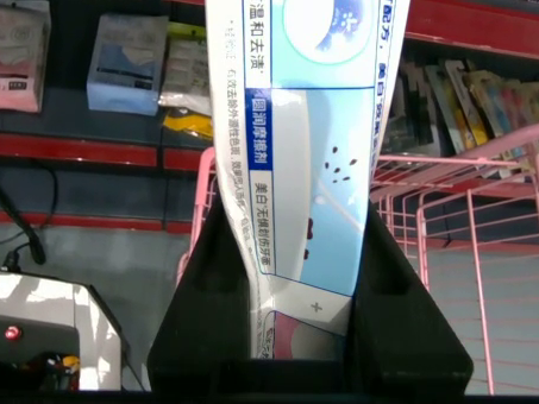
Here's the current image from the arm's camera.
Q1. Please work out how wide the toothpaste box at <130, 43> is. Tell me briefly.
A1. The toothpaste box at <130, 43> is approximately 10.9 cm in width.

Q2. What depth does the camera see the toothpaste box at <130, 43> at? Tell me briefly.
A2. The toothpaste box at <130, 43> sits 65.5 cm from the camera.

